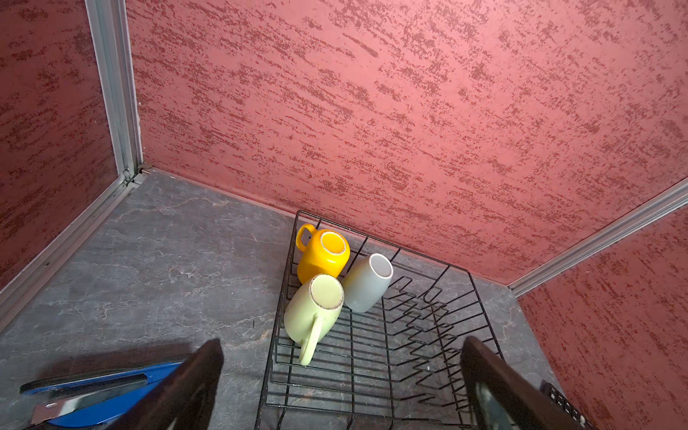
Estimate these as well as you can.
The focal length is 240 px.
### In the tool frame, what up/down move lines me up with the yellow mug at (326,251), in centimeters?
It's 15.9 cm down.

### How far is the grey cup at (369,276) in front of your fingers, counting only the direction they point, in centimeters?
28.5 cm along the approach axis.

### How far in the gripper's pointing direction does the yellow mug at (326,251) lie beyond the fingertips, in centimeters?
Still 29.2 cm.

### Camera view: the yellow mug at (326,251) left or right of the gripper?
The answer is left.

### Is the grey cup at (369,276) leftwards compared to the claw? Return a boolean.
False

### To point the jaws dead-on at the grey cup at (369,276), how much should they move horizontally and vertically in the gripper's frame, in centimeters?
You'd move 5.5 cm right and 20.7 cm down.

